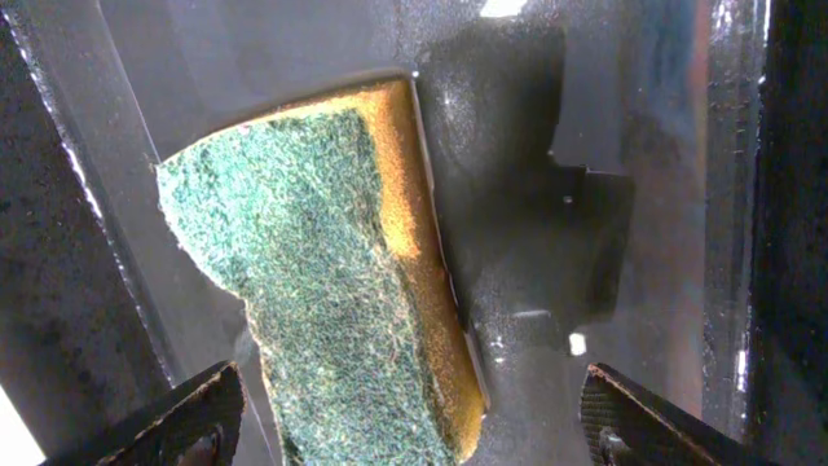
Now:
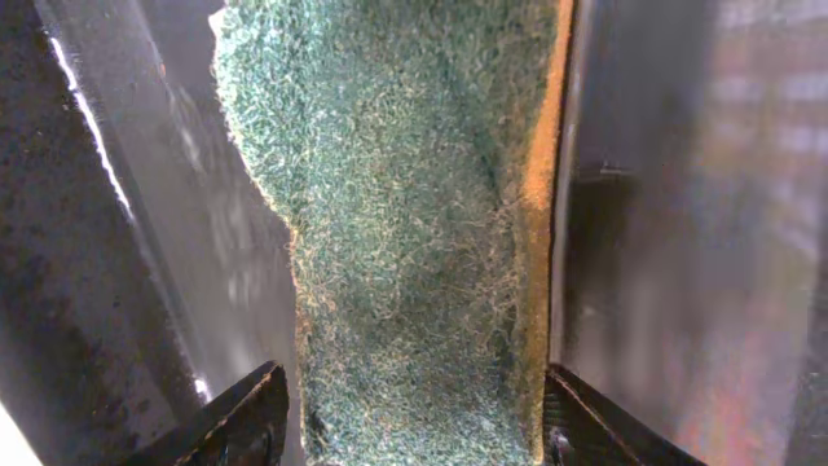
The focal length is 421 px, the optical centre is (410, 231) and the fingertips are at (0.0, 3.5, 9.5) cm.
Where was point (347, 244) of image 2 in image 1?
[275, 305]
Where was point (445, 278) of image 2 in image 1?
[348, 319]
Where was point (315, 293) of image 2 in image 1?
[268, 343]
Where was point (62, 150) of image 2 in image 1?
[76, 234]
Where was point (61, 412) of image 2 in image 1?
[64, 415]
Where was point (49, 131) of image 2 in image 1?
[66, 221]
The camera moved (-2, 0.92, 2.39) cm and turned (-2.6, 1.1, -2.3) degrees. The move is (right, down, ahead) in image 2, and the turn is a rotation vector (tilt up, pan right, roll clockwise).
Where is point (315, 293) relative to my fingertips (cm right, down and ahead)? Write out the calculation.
In image 1: (268, 343)
Lens distortion: small
Without the rotation = (268, 343) rotated by (2.6, -1.1, 2.3) degrees = (257, 318)
Parallax in x = 257 - 315 = -58 px
Pixels from centre = 257 - 410 = -153 px
Depth = (focal length · move right - pixels from centre · move ahead) / parallax = (421 · (-2) - (-153) · 2.39) / (-58) = (-842 - (-365.67)) / (-58) = -476.33 / (-58) = 8.2 cm
Right of the camera = (x - centre x) · depth / focal length = (315 - 410) · 8.2 / 421 = -1.9 cm
Down from the camera = (y - centre y) · depth / focal length = (293 - 231) · 8.2 / 421 = 1.2 cm
From the fingertips = (right, down, depth) - fingertips = (-1.9, 1.2, 8.2) - (0.0, 3.5, 9.5) = (-1.9, -2.3, -1.3) cm
Is that point where the fingertips would close? no
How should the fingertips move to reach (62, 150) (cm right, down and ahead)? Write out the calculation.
In image 1: (76, 234)
Lens distortion: small
Without the rotation = (76, 234) rotated by (2.6, -1.1, 2.3) degrees = (63, 201)
Parallax in y = 201 - 150 = 51 px
Pixels from centre = 201 - 231 = -30 px
Depth = (focal length · move down - pixels from centre · move ahead) / parallax = (421 · 0.92 - (-30) · 2.39) / 51 = (387.32 - (-71.7)) / 51 = 459.02 / 51 = 9.0 cm
Right of the camera = (x - centre x) · depth / focal length = (62 - 410) · 9.0 / 421 = -7.4 cm
Down from the camera = (y - centre y) · depth / focal length = (150 - 231) · 9.0 / 421 = -1.7 cm
From the fingertips = (right, down, depth) - fingertips = (-7.4, -1.7, 9.0) - (0.0, 3.5, 9.5) = (-7.4, -5.2, -0.5) cm
Is that point where the fingertips would close? no
